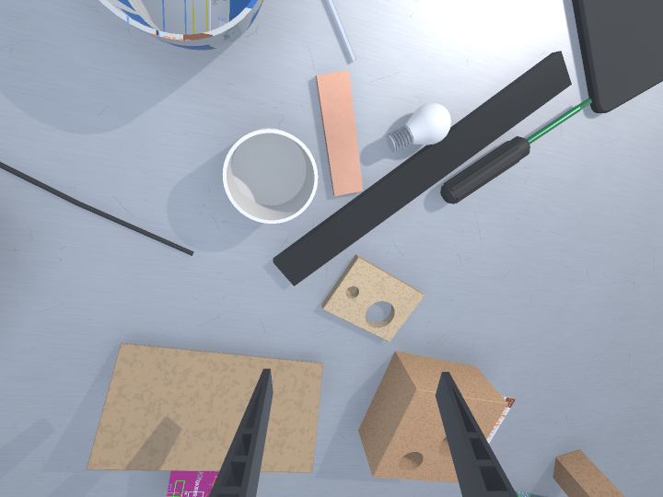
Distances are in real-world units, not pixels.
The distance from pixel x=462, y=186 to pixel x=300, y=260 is 0.132 m.
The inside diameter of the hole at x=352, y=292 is 0.011 m.
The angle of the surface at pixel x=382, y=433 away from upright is 0°.
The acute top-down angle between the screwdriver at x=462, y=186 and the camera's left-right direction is 32°.
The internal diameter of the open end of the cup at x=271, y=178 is 0.051 m.
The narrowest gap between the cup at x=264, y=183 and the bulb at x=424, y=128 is 0.055 m.
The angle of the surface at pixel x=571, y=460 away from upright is 0°.
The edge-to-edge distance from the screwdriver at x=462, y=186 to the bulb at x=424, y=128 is 0.032 m.
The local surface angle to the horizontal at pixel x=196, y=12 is 0°.
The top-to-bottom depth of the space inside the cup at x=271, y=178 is 0.037 m.
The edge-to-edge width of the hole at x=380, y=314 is 0.026 m.
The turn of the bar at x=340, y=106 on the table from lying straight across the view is 81°.
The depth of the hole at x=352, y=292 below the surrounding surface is 0.007 m.
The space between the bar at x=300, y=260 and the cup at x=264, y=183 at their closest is 0.027 m.
